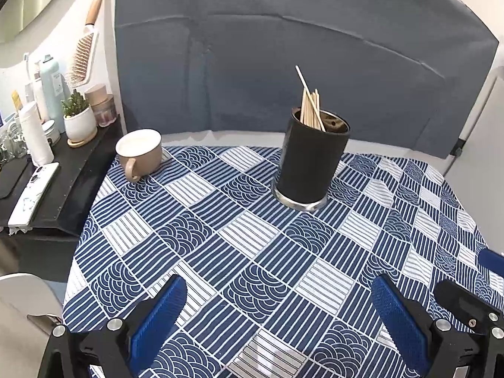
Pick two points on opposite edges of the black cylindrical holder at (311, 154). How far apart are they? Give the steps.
Actual size ≈ 19.3 cm
Opposite edges: (297, 209), (324, 110)
Size in the image = √((324 - 297)² + (209 - 110)²) = 103 px
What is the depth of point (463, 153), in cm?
73.9
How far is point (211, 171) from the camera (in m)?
0.464
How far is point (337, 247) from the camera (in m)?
0.388
